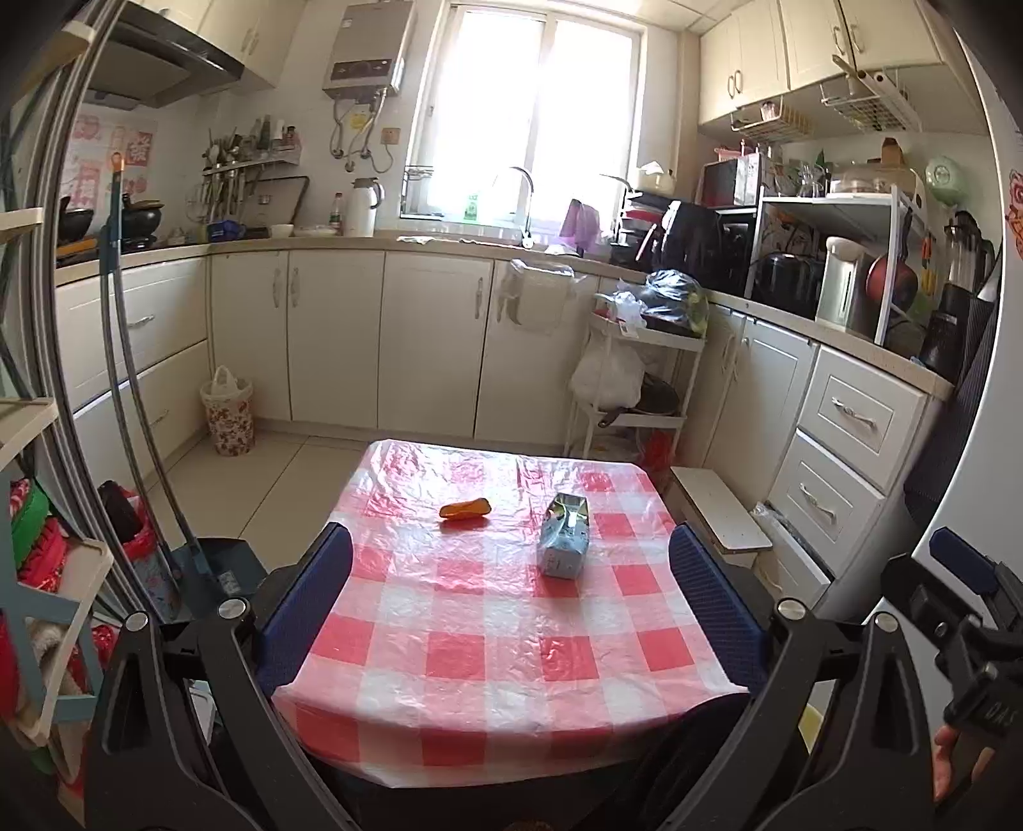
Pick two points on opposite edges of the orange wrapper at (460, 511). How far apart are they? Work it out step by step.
Physical span ≈ 7.2 cm
Edge pixels: (439, 516), (491, 506)
Span in the image = √((491 - 439)² + (516 - 506)²) = 53 px
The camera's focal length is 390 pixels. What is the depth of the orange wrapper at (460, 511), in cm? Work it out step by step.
Distance from the camera = focal length · physical span / span in the image = 390 · 7.2 / 53 = 53.0 cm
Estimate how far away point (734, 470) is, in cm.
103.1
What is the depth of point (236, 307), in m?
1.192
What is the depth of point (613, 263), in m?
1.694
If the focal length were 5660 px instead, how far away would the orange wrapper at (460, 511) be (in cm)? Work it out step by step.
Distance from the camera = focal length · physical span / span in the image = 5660 · 7.2 / 53 = 768.9 cm
